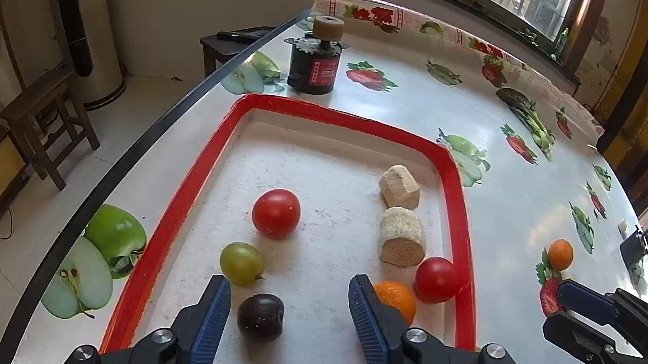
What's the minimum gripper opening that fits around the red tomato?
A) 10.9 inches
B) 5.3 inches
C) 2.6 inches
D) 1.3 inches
D)
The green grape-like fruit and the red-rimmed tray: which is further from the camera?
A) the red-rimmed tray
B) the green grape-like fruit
A)
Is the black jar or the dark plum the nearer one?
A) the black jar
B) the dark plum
B)
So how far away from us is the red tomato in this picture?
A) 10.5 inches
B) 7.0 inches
B)
